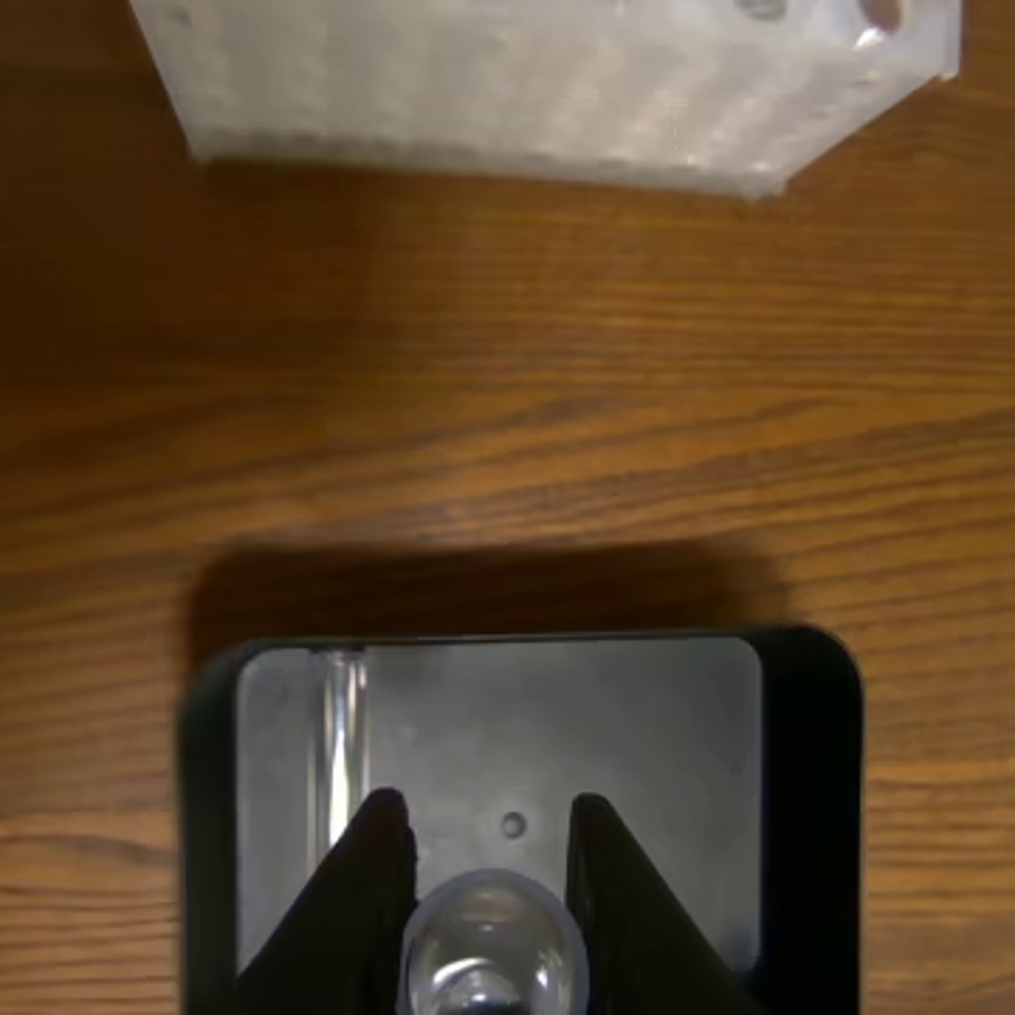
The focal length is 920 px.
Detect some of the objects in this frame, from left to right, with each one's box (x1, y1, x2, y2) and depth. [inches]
1. white plastic basket: [133, 0, 961, 195], 9.1 in
2. black tray: [178, 626, 863, 1015], 10.7 in

